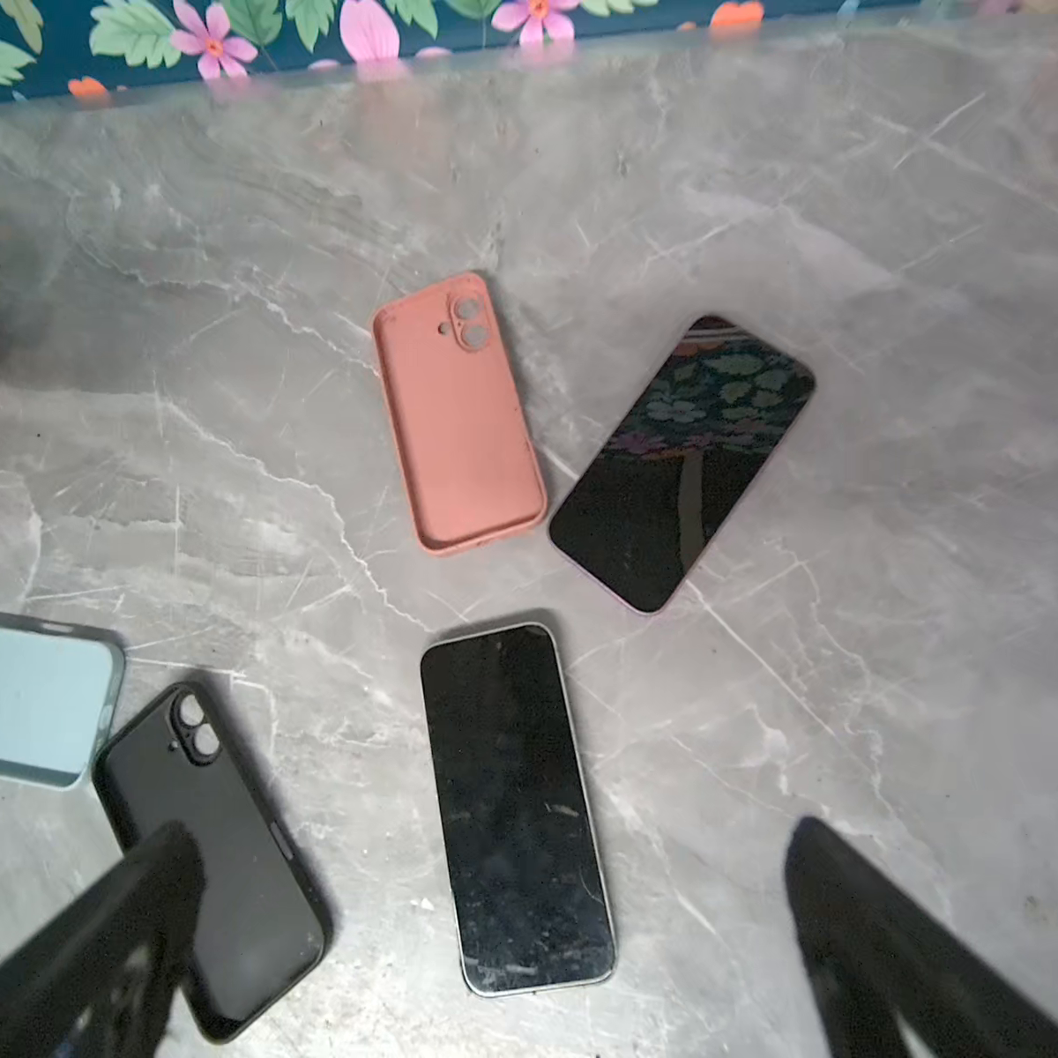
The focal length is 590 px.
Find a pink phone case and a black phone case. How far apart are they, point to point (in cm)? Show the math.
Pink phone case: pixel (458, 420), depth ≈ 33.9 cm
Black phone case: pixel (264, 923), depth ≈ 29.2 cm
Gap across the image ≈ 25.8 cm
Depth gap = 33.9 - 29.2 = 4.7 cm
Straight-line distance = sqrt(gap across the image^2 + depth gap^2) = sqrt(25.8^2 + 4.7^2) = 26.2 cm
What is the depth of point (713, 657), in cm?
28.6
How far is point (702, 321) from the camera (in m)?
0.318
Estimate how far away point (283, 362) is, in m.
0.372
